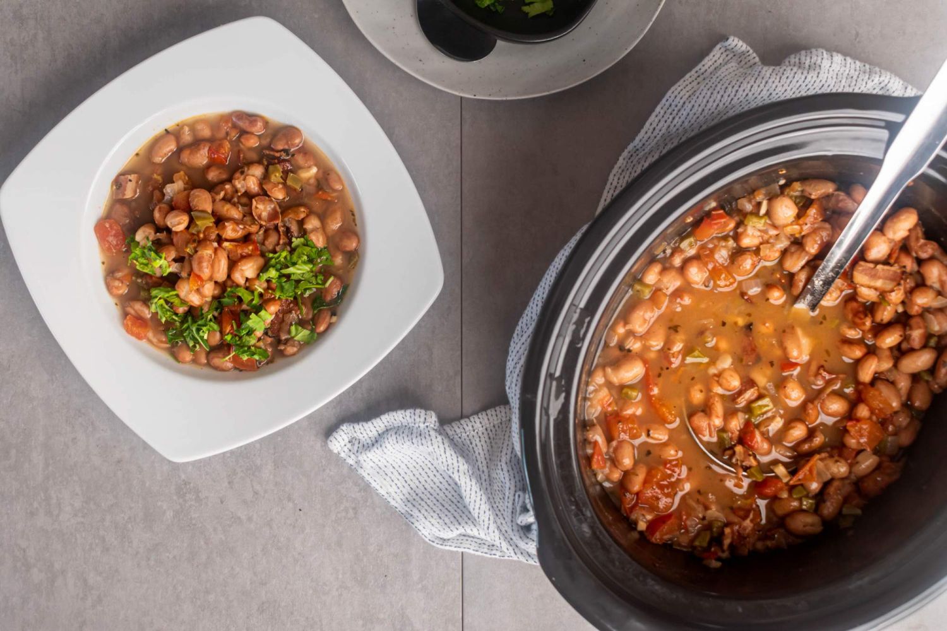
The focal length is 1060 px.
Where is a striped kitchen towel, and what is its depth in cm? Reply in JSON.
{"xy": [485, 443], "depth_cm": 64.3}
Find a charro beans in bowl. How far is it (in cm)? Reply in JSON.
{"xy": [227, 242], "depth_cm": 61.2}
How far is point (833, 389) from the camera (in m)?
0.578
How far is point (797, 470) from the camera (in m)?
0.582
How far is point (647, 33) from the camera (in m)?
0.635
